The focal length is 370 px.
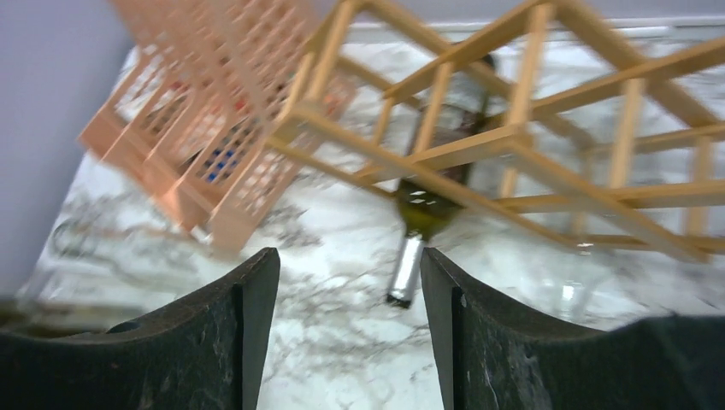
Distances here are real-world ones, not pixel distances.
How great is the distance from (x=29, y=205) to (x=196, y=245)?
1.262 feet

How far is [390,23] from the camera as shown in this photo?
0.323 m

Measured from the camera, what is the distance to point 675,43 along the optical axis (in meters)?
0.440

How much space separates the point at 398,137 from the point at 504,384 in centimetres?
47.2

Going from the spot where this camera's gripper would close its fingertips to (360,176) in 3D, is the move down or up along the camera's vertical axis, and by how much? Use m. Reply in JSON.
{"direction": "up", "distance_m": 0.052}

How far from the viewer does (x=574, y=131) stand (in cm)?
39.8

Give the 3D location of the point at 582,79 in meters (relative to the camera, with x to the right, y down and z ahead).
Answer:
(0.273, -0.160, 0.460)

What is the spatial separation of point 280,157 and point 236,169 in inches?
3.13

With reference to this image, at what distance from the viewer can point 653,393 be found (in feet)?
0.112

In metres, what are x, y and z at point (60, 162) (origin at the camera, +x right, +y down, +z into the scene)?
(-0.596, -0.087, 0.718)

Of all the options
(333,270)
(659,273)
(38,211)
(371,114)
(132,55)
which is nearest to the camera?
(659,273)

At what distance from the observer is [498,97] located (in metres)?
0.393

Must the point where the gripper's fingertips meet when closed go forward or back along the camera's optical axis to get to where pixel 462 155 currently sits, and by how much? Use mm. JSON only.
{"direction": "forward", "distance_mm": 119}

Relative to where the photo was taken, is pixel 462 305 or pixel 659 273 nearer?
pixel 462 305

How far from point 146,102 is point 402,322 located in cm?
50.0

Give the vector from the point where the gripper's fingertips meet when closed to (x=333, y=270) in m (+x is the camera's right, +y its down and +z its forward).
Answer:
(-0.035, 0.064, 0.340)

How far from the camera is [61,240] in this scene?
0.667m

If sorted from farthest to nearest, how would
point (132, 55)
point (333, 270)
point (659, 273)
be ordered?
point (132, 55) → point (333, 270) → point (659, 273)

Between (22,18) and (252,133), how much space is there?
48.9 centimetres

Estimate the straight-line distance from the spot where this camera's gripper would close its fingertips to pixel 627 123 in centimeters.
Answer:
25.2

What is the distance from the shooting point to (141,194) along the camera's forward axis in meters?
0.637

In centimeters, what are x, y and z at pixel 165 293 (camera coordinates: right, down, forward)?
(-30.4, 13.1, 56.2)

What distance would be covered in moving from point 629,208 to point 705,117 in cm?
14.3

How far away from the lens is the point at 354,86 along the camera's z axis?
0.548 metres

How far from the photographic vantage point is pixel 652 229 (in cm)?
27.2

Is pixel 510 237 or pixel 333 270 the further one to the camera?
pixel 333 270

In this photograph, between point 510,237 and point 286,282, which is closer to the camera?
point 510,237
